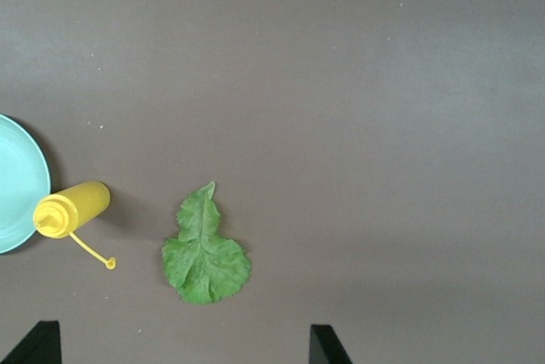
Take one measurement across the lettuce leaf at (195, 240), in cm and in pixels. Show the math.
Physical size ≈ 14.3 cm
Endpoints: (180, 207), (221, 299)
Size in pixels = sqrt((221 - 180)^2 + (299 - 207)^2) = 101 px
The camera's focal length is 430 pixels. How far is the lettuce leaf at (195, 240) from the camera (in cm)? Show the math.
Depth = focal length * physical size / size in pixels = 430 * 14.3 / 101 = 60.9 cm
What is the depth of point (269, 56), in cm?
56.2
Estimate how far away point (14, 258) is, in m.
0.602
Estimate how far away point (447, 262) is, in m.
0.595
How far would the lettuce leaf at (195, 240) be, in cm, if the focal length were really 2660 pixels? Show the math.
Depth = focal length * physical size / size in pixels = 2660 * 14.3 / 101 = 376.6 cm
